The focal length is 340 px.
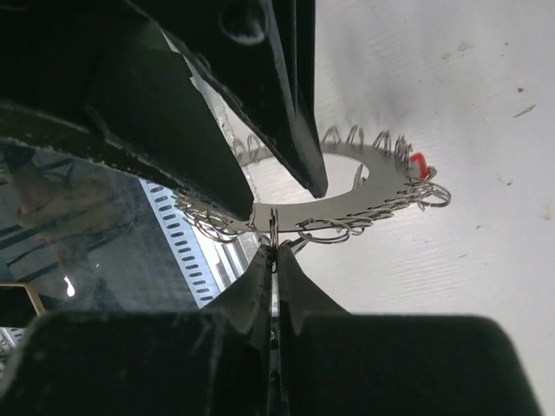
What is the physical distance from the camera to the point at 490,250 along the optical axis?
0.968 ft

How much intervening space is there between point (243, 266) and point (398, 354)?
0.35 metres

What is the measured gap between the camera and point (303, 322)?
0.04m

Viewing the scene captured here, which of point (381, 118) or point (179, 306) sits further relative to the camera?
point (179, 306)

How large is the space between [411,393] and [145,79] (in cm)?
10.5

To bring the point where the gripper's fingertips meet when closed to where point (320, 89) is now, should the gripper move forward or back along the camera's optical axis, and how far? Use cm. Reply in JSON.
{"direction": "forward", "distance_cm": 13.9}

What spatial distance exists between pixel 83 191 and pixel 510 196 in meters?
0.44

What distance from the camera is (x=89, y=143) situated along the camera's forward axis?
8.2 centimetres

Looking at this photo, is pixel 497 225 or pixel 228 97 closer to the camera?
pixel 228 97

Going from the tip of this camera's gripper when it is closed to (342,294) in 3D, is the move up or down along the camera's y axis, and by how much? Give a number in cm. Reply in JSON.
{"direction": "down", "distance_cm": 6.9}

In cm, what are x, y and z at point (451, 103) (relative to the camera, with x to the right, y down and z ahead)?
(13.7, -8.5, 26.5)

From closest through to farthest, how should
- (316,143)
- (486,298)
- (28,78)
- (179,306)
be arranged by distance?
1. (28,78)
2. (316,143)
3. (486,298)
4. (179,306)

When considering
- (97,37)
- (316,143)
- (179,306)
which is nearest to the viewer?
(97,37)

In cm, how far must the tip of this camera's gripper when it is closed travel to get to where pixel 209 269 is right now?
25.7

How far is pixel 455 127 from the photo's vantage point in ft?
0.89

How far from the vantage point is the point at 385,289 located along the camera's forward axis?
13.17 inches

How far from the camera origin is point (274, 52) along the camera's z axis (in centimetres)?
6.6

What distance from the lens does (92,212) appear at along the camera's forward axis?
1.334ft

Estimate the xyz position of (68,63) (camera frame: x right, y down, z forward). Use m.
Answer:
(-0.049, -0.034, 0.078)

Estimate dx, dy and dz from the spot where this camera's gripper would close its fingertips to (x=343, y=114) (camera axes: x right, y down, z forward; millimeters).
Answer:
(57, -100, 141)

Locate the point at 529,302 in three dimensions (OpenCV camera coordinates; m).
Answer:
(0.226, 0.083, 0.301)

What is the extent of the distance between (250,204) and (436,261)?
24.1 centimetres

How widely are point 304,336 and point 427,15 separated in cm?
28.6

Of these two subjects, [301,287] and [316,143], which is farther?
[316,143]

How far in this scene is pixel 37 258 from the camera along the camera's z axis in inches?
18.08

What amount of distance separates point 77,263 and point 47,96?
43.9cm

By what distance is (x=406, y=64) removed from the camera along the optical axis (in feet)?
0.87
